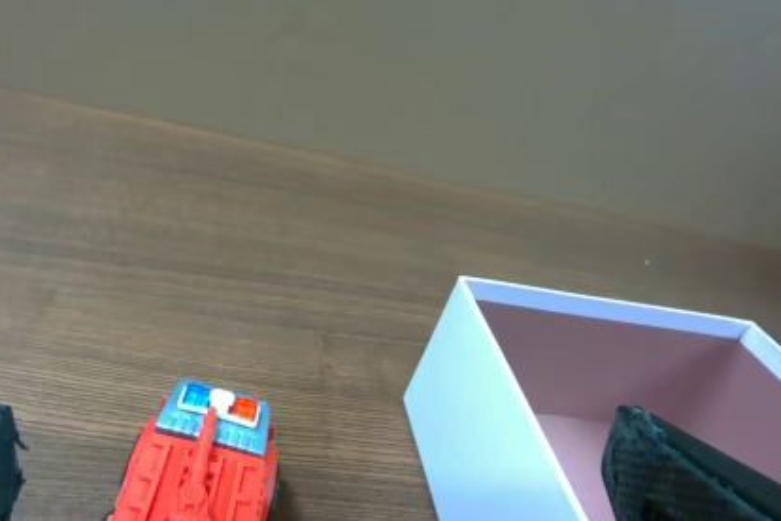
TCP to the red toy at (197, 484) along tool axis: 6.9 cm.
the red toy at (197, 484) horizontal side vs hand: Left.
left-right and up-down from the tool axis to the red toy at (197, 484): Left by 3.7 cm and down by 9.2 cm.
